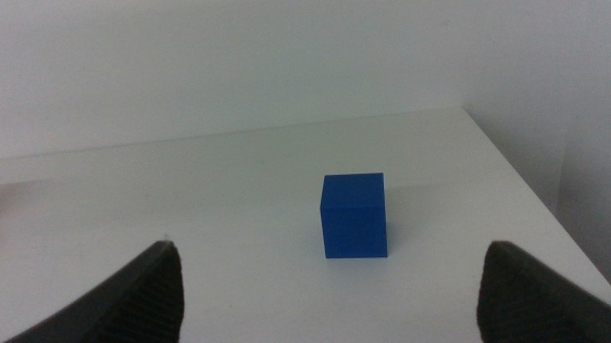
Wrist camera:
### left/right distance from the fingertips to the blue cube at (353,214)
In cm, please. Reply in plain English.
Relative to the jaws, the side-to-side position of the blue cube at (353,214) is 3.1 cm right.

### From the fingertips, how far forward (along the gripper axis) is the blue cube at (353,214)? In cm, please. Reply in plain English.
For the fingertips to be even with the blue cube at (353,214), the arm must advance 23.0 cm.

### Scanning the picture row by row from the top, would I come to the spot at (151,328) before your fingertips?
No.

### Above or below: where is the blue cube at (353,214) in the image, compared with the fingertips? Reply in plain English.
In the image, the blue cube at (353,214) is above the fingertips.

